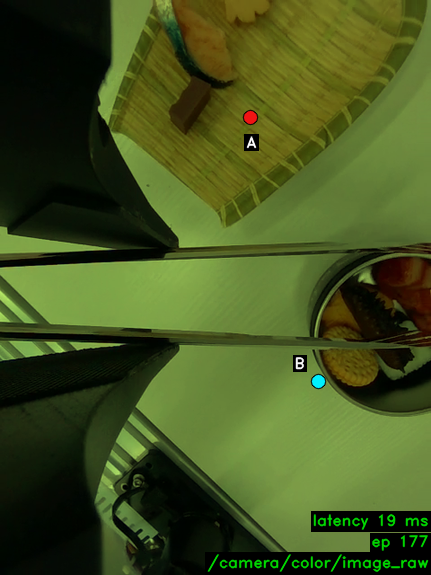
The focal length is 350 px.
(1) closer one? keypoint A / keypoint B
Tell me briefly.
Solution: Closer: keypoint A
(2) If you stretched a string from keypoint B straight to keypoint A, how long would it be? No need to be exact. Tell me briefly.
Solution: Straight line: 233 millimeters.
